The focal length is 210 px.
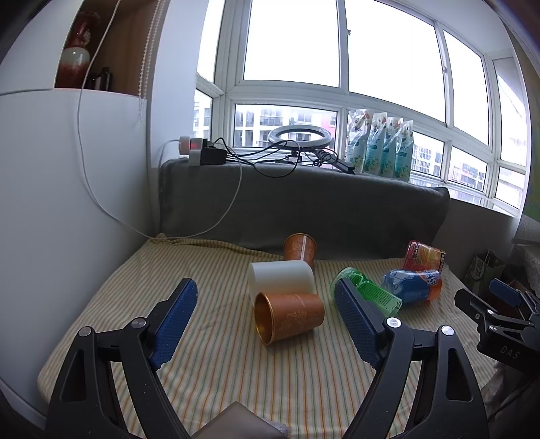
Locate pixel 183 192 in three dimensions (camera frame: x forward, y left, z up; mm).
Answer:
(511, 217, 85)

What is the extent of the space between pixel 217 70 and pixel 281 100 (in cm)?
44.3

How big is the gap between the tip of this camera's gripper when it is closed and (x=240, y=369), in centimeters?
17.4

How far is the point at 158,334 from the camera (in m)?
0.07

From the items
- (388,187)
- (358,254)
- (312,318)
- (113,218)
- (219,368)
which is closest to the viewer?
(219,368)

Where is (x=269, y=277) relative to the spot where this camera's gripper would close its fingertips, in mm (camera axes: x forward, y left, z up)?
(170, -4, -43)

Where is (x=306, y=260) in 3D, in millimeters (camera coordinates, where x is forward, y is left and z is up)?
(375, -73, -66)

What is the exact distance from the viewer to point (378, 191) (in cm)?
47.4

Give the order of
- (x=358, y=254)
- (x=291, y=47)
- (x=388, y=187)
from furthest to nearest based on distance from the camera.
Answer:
(x=291, y=47) → (x=358, y=254) → (x=388, y=187)

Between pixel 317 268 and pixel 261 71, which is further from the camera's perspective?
pixel 261 71

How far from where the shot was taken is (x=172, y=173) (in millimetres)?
504

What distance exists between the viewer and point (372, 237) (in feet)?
1.68

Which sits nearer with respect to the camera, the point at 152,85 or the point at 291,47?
the point at 152,85

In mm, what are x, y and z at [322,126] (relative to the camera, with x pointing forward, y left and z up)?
(1173, -349, 618)

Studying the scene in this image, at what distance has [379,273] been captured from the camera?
421 millimetres

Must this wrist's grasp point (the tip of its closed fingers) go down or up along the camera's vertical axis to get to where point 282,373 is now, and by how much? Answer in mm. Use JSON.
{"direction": "down", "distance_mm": 153}

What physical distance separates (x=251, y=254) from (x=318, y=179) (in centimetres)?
24.4

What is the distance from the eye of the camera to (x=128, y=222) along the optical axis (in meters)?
0.45

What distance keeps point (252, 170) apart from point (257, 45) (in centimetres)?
111.4

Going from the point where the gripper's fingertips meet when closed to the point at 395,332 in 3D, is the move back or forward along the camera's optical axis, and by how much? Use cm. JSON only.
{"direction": "back", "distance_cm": 6.8}

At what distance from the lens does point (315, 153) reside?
0.66 meters

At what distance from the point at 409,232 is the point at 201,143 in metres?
0.63

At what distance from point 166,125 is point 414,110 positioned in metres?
1.48

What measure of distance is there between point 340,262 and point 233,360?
33.6 centimetres

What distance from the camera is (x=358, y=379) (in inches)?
7.63

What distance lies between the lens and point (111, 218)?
38.5cm

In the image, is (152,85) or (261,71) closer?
(152,85)
